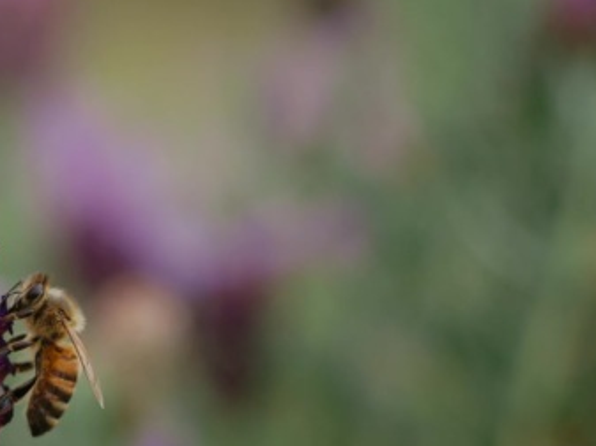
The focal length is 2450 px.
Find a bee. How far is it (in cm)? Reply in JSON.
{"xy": [48, 347], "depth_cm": 21.0}
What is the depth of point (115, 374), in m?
0.28
